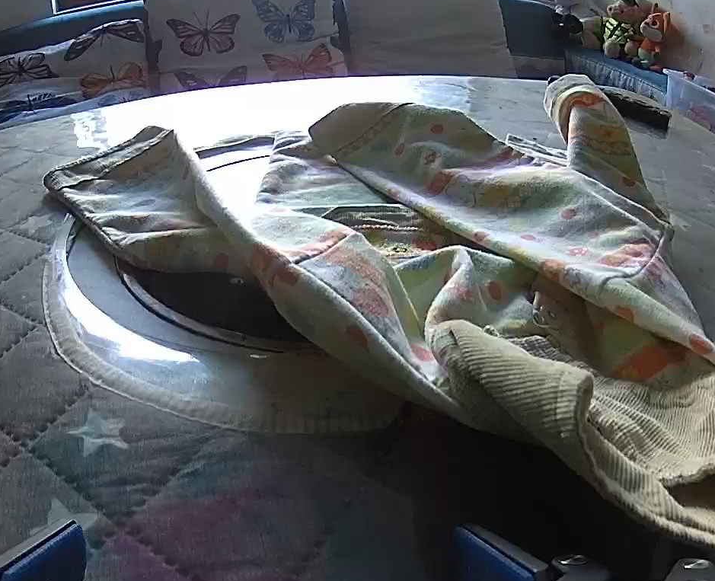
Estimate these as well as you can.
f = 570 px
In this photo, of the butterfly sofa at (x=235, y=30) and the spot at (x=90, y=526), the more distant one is the butterfly sofa at (x=235, y=30).
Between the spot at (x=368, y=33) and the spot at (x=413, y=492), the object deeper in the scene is the spot at (x=368, y=33).
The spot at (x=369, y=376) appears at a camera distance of 19 centimeters.
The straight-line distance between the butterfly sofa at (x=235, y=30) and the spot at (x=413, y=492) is 173 centimeters.
